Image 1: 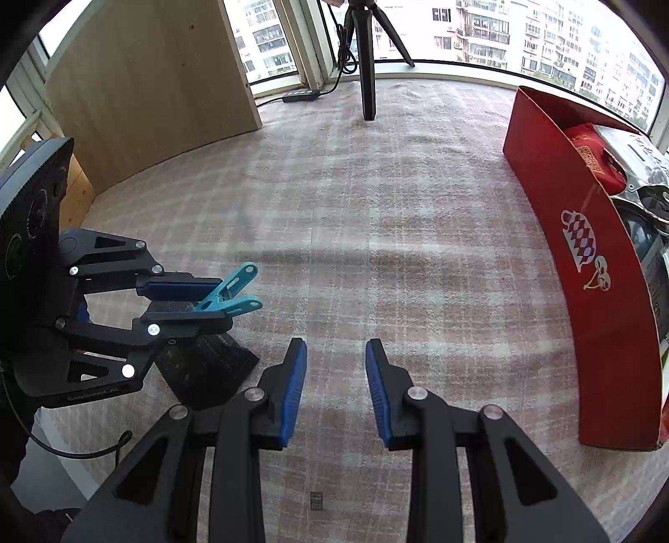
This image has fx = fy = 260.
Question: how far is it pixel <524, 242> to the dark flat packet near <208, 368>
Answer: A straight line from pixel <524, 242> to the dark flat packet near <208, 368> would be 10.9 inches long.

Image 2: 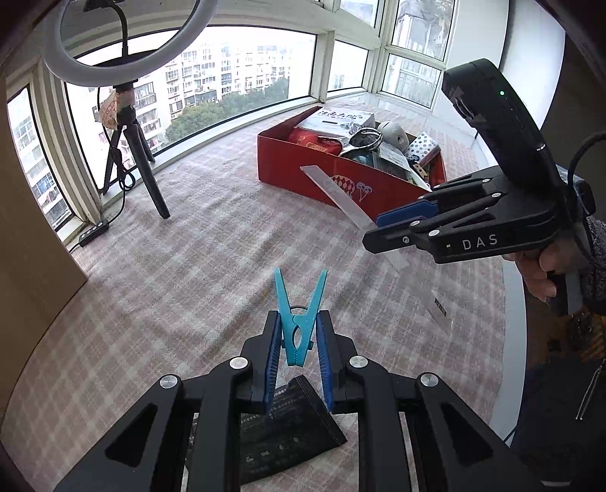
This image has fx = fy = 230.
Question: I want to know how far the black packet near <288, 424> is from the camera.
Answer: Measured from the camera, the black packet near <288, 424> is 6.4 inches away.

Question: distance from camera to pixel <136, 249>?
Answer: The camera's distance to pixel <136, 249> comes out to 10.9 inches.

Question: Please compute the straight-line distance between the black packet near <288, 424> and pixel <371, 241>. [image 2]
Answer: Between the black packet near <288, 424> and pixel <371, 241>, the distance is 6.7 inches.

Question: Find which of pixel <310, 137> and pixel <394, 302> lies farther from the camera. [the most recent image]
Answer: Of the two, pixel <310, 137> and pixel <394, 302>, the farther is pixel <310, 137>.

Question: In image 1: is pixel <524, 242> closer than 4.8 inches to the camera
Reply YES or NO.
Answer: NO

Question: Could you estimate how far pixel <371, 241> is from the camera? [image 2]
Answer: The z-distance from the camera to pixel <371, 241> is 6.8 inches.

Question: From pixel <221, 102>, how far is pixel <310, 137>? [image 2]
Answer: As the crow flies, pixel <221, 102> to pixel <310, 137> is 13.0 inches.

